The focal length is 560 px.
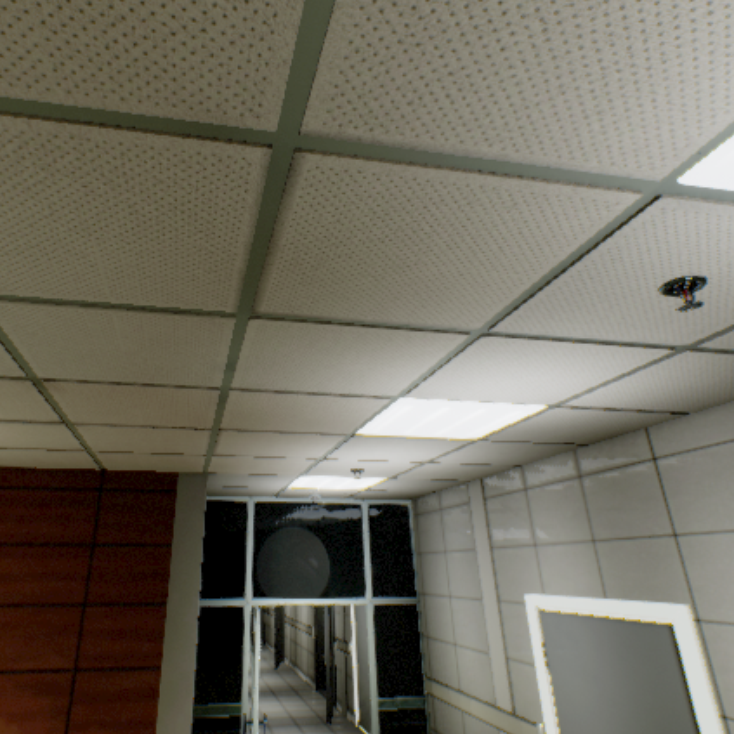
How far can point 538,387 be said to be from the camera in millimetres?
3245

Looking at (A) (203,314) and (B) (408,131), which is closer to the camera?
(B) (408,131)

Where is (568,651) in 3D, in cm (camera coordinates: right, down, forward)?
(158, 227, 508)

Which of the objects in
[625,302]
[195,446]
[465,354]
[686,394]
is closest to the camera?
[625,302]

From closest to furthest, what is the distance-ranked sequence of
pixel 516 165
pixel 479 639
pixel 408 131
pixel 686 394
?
pixel 408 131 → pixel 516 165 → pixel 686 394 → pixel 479 639

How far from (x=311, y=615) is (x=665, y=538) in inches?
452

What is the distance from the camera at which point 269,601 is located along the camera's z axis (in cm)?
737

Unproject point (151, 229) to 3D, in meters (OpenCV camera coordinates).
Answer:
(-0.64, -0.40, 1.53)

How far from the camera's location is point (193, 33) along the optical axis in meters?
0.94

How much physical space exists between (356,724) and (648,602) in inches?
305

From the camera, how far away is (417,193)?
4.81ft

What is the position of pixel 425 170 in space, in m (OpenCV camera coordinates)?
(0.14, -0.50, 1.38)

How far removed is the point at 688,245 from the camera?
183 centimetres

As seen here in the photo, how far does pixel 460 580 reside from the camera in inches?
272

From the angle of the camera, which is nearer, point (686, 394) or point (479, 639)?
point (686, 394)

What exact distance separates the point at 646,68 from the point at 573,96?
0.44ft

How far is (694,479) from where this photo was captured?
3954mm

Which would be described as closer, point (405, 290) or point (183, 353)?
point (405, 290)

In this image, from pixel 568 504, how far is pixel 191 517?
3456mm

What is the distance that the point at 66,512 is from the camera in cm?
521

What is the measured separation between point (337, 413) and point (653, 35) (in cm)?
283

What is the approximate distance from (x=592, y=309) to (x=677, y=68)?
47.4 inches

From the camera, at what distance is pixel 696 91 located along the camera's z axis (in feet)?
3.96
